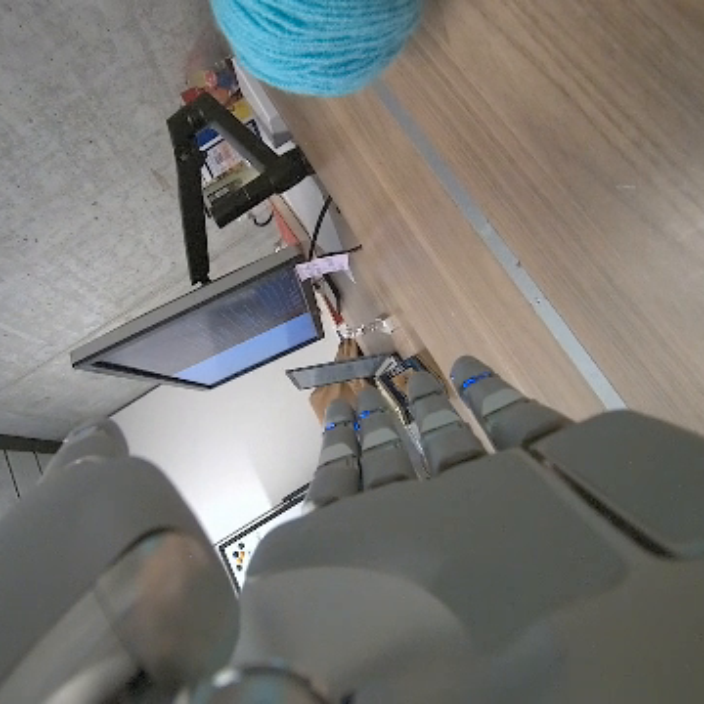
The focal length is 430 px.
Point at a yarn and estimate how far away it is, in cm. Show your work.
Pixel: (315, 47)
Opposite edges: (233, 47), (401, 47)
Size in pixels = 401 − 233 = 168 px
Physical size ≈ 8.4 cm
Distance from the camera = focal length × physical size ÷ size in pixels = 430 × 8.4 ÷ 168 = 21.5 cm
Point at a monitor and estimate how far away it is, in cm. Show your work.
Pixel: (163, 343)
Opposite edges: (124, 375), (307, 291)
Size in pixels = √((307 − 124)² + (375 − 291)²) = 201 px
Physical size ≈ 35.0 cm
Distance from the camera = focal length × physical size ÷ size in pixels = 430 × 35.0 ÷ 201 = 74.9 cm
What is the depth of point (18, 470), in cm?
205.9
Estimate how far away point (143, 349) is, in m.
0.68
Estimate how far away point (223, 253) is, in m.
1.77
